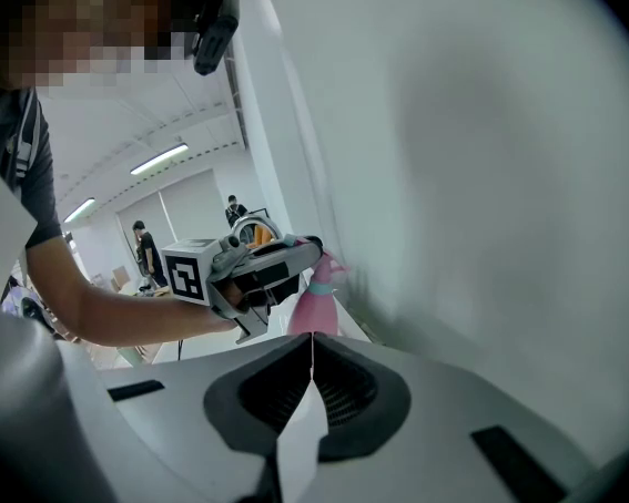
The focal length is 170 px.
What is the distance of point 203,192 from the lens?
346.1 cm

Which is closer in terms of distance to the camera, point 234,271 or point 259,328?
point 234,271

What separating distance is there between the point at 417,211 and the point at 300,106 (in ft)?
2.014

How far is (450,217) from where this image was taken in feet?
0.764

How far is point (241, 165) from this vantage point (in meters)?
3.545

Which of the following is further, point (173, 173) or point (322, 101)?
point (173, 173)

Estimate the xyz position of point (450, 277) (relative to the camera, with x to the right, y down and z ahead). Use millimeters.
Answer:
(262, 51, 268)

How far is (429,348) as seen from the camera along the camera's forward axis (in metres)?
0.373

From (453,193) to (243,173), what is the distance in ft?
14.054

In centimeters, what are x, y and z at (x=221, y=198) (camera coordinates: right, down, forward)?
(-224.9, -126.4, 363.1)

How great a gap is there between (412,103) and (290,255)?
0.314 meters

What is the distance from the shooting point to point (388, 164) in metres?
0.320

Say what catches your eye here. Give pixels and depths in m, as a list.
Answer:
- pink bottle [318, 303]: 0.219 m

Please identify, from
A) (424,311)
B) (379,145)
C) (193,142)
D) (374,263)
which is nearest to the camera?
(379,145)

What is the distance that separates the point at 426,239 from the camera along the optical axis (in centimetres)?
30.2

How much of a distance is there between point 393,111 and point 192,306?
46.3 cm

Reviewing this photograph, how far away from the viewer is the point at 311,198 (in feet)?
2.180

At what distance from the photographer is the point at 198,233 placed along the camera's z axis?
11.999 feet
